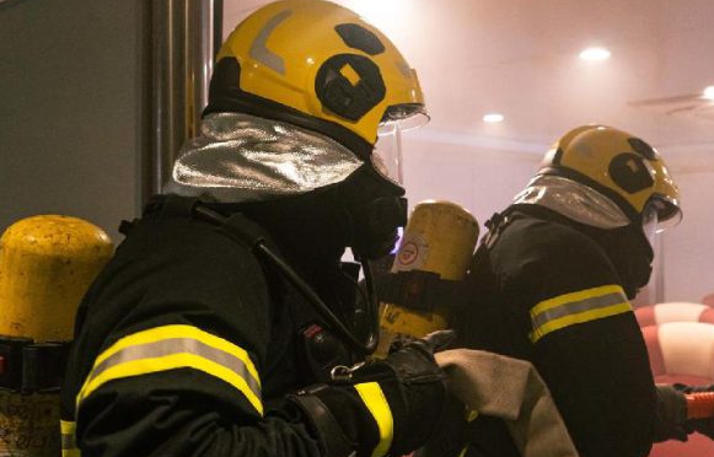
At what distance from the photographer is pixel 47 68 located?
206 centimetres

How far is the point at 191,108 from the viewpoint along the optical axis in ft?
5.75

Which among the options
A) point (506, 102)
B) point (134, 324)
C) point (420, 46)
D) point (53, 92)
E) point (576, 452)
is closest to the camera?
point (134, 324)

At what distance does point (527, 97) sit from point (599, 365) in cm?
374

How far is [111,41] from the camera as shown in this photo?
1892mm

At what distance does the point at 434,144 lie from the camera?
7.21 m

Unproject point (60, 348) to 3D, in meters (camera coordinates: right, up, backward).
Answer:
(-0.41, -0.17, -1.21)

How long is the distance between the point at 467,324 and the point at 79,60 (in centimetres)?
107

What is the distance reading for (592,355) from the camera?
1636 mm

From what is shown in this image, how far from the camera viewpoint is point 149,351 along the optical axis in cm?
87

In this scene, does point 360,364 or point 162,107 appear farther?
point 162,107

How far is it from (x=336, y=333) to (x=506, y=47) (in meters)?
2.92

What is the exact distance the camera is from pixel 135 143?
5.95 feet

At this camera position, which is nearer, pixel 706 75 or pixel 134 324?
pixel 134 324

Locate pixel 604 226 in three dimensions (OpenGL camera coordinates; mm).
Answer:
(568, 4, -1875)

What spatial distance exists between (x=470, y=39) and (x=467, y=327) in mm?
2168

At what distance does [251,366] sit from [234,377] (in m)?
0.05

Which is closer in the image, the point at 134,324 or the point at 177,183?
the point at 134,324

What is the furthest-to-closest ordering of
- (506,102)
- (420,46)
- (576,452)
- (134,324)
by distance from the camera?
(506,102)
(420,46)
(576,452)
(134,324)

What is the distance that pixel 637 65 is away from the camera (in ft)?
13.6

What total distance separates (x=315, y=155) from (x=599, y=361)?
81 centimetres

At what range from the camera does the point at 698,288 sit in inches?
314

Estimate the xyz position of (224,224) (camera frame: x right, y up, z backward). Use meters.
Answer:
(-0.16, 0.01, -1.06)
